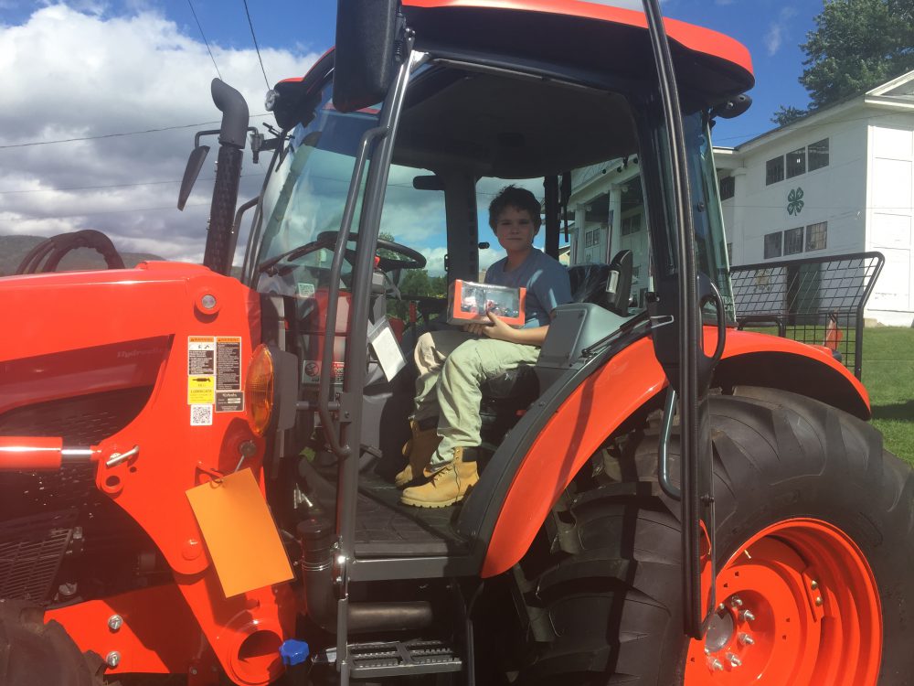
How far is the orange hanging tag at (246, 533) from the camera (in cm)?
186.5
